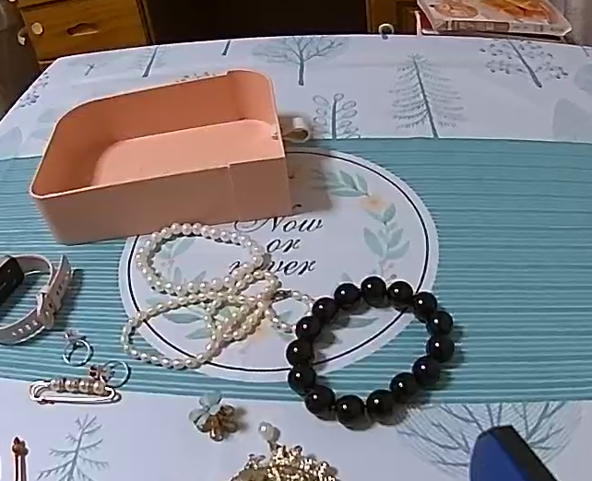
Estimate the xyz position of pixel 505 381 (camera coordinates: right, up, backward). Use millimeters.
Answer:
(108, -70, -267)

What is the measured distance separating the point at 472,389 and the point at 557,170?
0.655 feet

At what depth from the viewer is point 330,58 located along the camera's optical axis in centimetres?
52.8

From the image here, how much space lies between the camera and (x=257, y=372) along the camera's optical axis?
28.5cm

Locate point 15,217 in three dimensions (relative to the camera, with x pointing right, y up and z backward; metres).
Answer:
(-0.218, 0.020, -0.401)

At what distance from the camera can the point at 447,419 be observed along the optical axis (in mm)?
256

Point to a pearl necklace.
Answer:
[210, 304]

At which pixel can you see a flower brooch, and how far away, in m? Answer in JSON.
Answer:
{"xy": [217, 416], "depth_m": 0.267}

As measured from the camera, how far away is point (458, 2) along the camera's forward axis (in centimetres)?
86.6

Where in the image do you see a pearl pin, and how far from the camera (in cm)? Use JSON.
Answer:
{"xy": [76, 389], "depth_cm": 28.3}

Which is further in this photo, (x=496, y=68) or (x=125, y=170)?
(x=496, y=68)

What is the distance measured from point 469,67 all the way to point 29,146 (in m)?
0.417

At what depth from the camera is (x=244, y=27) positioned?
1385 millimetres

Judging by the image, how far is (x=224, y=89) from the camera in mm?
439

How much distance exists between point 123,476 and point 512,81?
1.465 feet

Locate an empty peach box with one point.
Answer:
(164, 170)

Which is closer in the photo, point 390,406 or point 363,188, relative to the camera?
point 390,406

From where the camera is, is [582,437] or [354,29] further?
[354,29]

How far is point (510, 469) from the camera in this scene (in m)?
0.090

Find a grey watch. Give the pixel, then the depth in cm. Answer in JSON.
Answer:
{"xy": [21, 299], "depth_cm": 33.7}

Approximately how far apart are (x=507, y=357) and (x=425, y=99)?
0.843 feet

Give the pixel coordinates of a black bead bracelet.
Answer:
(372, 350)

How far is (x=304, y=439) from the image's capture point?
0.255 meters
